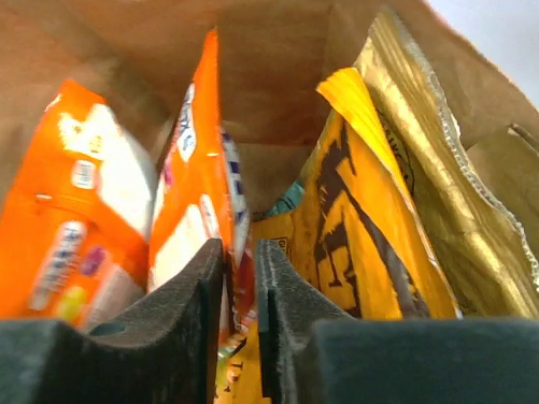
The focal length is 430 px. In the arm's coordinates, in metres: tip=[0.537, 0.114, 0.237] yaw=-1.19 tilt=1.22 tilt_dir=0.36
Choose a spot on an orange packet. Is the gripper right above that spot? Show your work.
Orange packet: at (200, 205)
Spot straight below the gripper: (239, 246)
Offset right in the picture ≈ -0.014 m
Offset up in the picture ≈ 0.018 m
Picture right, in the arm's axes = (cos(yaw), sin(yaw)) = (cos(-1.19), sin(-1.19)) = (0.372, -0.928)
Picture up, in the arm's axes = (-sin(yaw), cos(yaw)) = (0.928, 0.372)
Move = offset right * picture right + offset up * picture up = -0.014 * (0.372, -0.928) + 0.018 * (0.928, 0.372) = (0.011, 0.020) m
New position = tip + move = (0.537, 0.114) + (0.011, 0.020) = (0.548, 0.134) m
Length of the move = sqrt(0.011^2 + 0.020^2) = 0.023 m
Lined up (within 0.02 m)? 0.023 >= 0.02, so no
